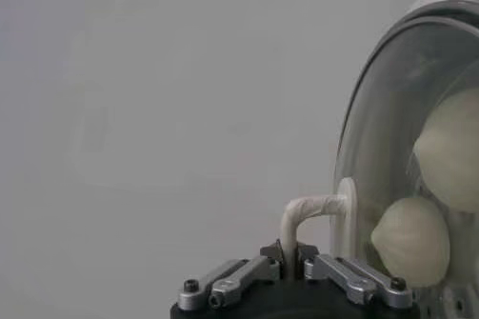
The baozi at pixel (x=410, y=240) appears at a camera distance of 0.238 m.
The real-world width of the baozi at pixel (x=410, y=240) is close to 0.057 m.
